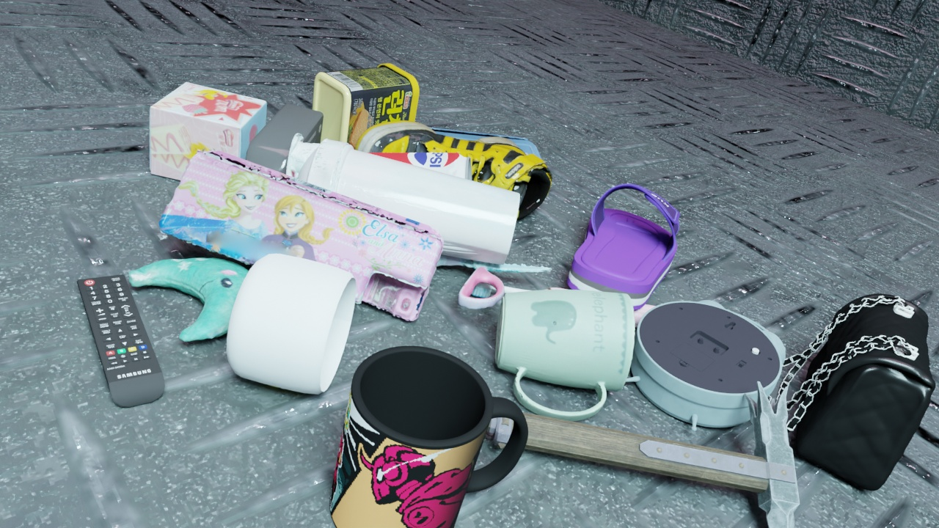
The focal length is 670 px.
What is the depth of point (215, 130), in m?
0.69
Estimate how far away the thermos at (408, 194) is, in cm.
64.5
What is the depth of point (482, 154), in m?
0.75
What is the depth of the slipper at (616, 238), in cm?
74.4
